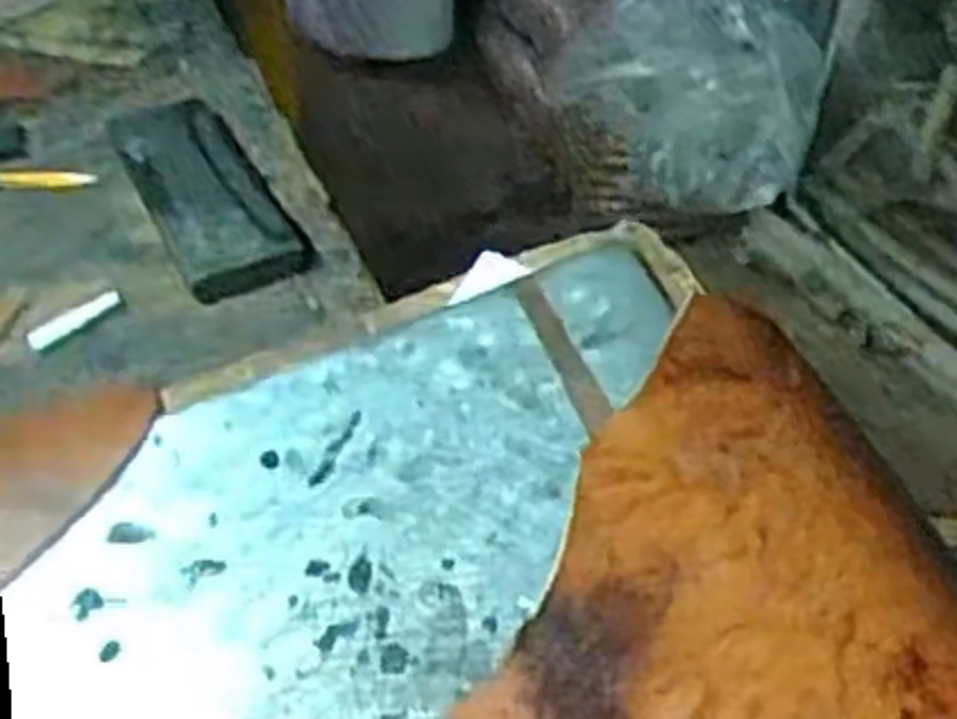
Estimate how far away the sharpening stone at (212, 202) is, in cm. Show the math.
Edges: (156, 106), (262, 288)
Actual size ≈ 10.2 cm
Apparent size = sqrt((262 - 156)^2 + (288 - 106)^2) = 211 px
Focal length ≈ 1270 px
Depth = focal length * actual size / apparent size = 1270 * 10.2 / 211 = 61.4 cm
